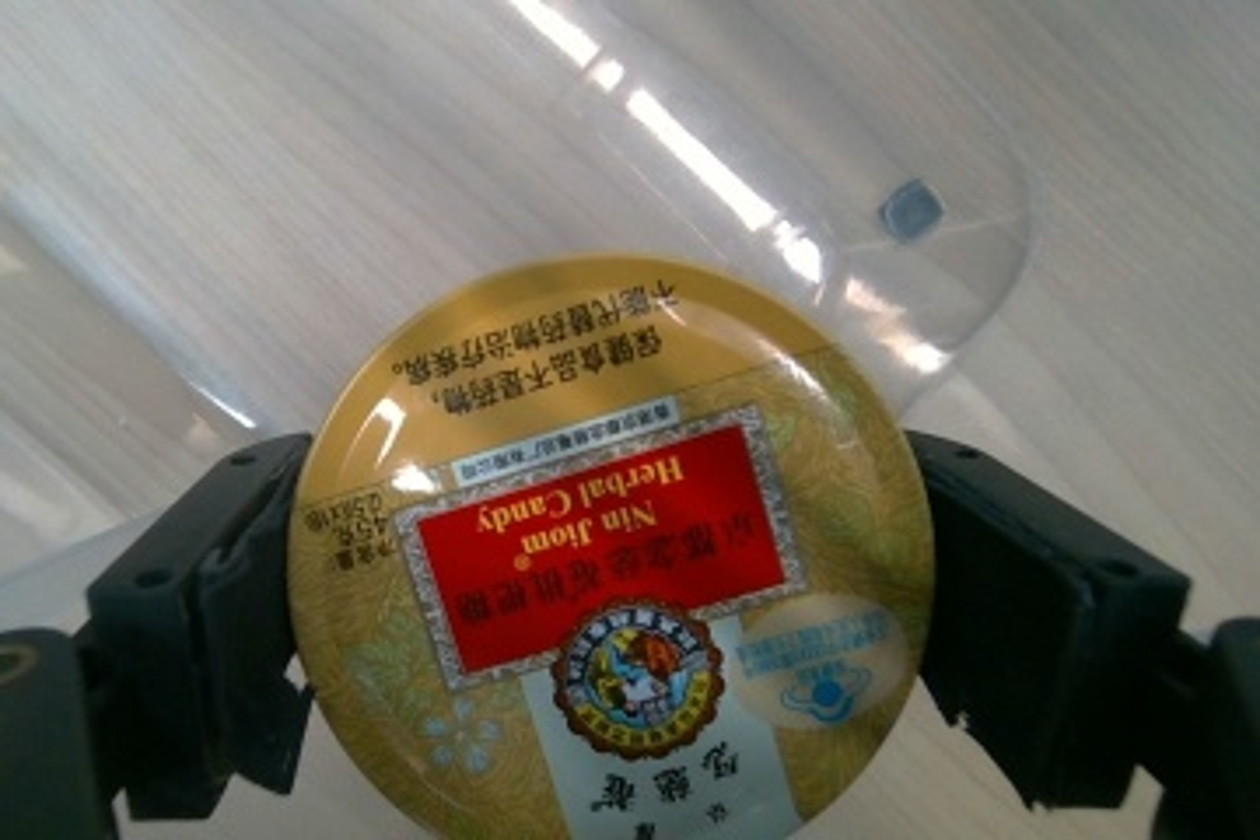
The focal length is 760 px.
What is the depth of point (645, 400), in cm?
7.4
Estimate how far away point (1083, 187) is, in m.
0.157
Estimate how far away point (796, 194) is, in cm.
15.2
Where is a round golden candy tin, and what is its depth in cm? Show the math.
Pixel: (610, 551)
Opposite edges: (292, 546), (929, 546)
Apparent size = 929 - 292 = 637 px
Actual size ~ 6.4 cm
Distance = focal length * actual size / apparent size = 760 * 6.4 / 637 = 7.6 cm
